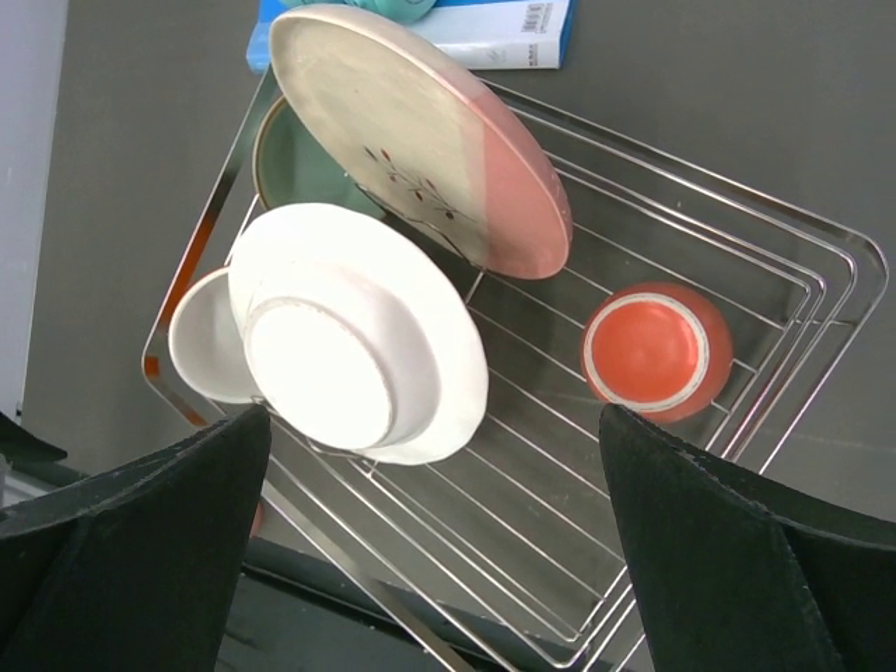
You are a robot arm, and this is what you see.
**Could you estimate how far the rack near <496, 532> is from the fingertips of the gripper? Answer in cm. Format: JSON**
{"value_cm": 30.5}

